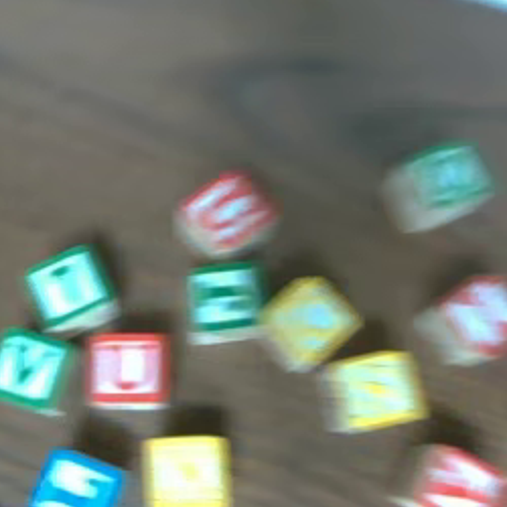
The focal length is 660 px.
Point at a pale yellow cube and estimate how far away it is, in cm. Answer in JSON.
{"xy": [374, 380], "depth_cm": 28.6}
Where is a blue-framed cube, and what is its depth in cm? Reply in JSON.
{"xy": [82, 481], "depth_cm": 27.2}
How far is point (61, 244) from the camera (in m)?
0.325
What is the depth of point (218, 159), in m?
0.338
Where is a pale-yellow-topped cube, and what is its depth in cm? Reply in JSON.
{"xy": [185, 461], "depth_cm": 27.5}
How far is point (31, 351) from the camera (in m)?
0.282
